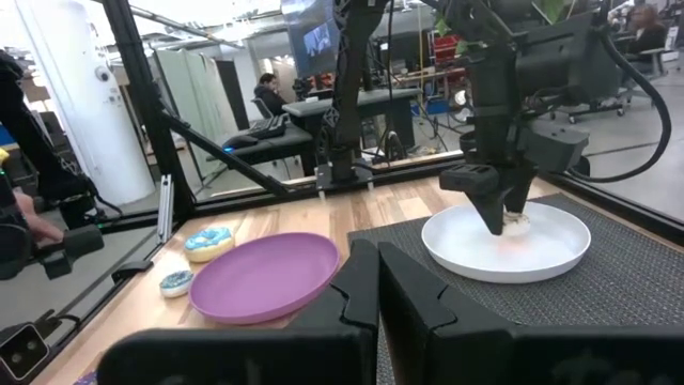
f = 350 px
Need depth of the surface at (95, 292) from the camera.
21.5 in from the camera.
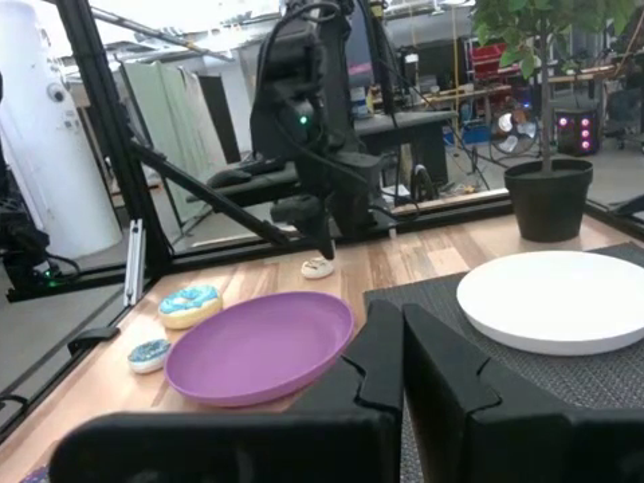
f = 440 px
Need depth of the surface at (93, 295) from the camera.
33.0 in from the camera.
